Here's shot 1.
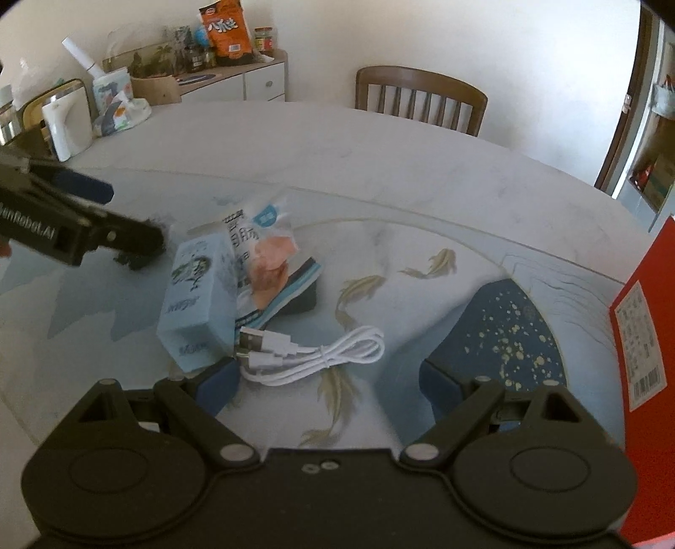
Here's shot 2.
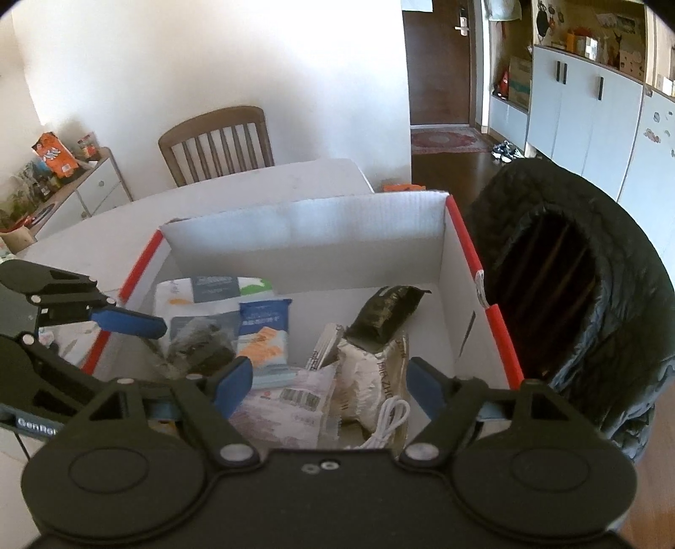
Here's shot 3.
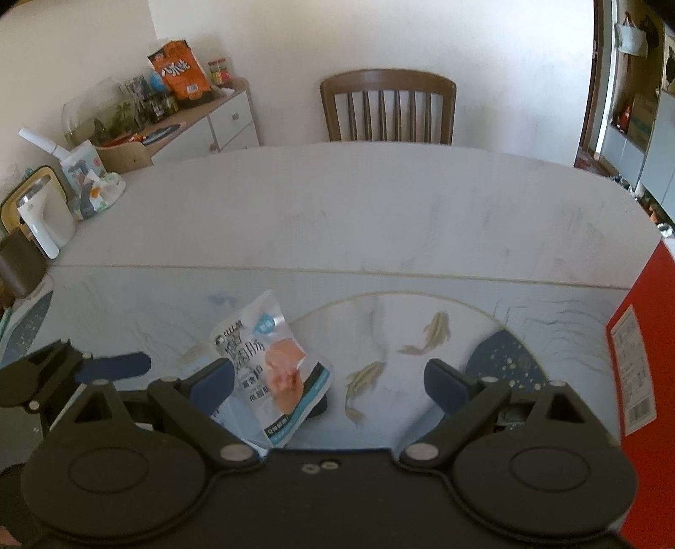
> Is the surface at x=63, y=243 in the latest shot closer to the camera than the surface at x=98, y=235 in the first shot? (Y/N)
N.
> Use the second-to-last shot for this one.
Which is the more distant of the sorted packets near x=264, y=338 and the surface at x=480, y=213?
The surface at x=480, y=213.
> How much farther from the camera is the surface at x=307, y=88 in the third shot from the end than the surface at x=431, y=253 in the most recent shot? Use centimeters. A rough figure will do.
73cm.
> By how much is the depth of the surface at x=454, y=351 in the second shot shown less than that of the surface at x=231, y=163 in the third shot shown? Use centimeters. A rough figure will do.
25cm.
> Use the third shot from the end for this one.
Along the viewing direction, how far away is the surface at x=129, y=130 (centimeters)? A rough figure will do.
46cm.
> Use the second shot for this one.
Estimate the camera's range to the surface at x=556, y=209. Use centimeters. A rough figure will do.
37cm.
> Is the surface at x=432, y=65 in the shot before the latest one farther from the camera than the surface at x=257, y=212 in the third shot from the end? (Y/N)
Y.
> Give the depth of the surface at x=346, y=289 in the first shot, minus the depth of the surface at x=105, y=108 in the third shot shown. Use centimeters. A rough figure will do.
-43cm.
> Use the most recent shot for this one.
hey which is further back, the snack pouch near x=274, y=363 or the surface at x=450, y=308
The surface at x=450, y=308.
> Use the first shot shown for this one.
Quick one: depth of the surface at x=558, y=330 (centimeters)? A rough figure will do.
19cm.
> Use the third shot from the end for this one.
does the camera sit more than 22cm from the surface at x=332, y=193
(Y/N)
Y.
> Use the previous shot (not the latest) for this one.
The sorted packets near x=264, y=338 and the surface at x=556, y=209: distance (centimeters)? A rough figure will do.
44cm.
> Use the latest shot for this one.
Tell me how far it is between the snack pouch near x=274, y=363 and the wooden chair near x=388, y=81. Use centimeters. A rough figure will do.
100cm.
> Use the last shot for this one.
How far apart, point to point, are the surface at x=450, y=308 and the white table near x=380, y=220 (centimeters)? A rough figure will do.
14cm.
